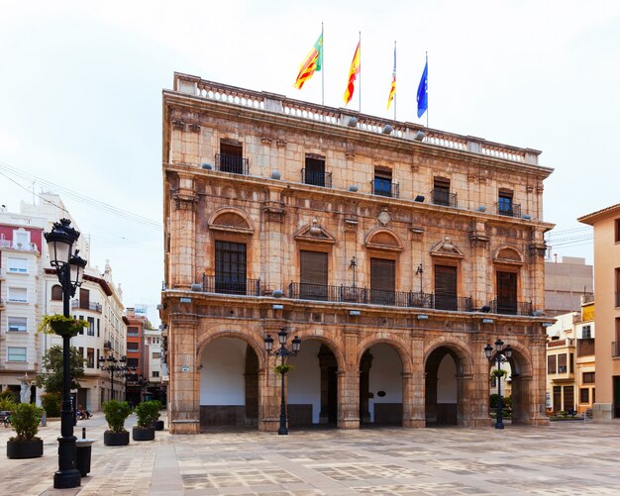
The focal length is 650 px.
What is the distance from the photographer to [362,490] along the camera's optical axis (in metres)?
12.6

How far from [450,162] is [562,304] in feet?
127

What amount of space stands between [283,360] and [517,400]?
14.8 metres

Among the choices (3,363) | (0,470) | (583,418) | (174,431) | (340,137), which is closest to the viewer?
(0,470)

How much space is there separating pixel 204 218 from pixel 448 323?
13.1 metres

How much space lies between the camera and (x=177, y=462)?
1678 centimetres

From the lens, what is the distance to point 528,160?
1411 inches

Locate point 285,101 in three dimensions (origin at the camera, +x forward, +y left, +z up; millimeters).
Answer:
(29609, 1110, 6705)

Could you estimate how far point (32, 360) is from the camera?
5466 cm

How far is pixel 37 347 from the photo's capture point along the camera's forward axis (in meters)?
55.9

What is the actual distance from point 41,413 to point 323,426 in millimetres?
15662

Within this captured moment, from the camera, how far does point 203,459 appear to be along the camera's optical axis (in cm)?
1739

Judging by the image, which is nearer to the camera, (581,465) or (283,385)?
(581,465)

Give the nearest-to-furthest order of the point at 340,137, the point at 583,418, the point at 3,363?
the point at 340,137, the point at 583,418, the point at 3,363

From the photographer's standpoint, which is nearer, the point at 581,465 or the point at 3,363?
the point at 581,465

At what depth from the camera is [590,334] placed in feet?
161

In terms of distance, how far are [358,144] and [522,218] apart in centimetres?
1033

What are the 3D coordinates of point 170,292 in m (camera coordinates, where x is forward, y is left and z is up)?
(25.61, 5.51, -1.76)

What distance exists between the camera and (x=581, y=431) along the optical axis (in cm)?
3045

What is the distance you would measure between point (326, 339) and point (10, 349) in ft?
119

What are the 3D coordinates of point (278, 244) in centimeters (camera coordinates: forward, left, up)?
(2839, 137, 17)

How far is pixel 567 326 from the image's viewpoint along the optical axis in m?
55.7

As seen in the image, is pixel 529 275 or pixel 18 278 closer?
pixel 529 275
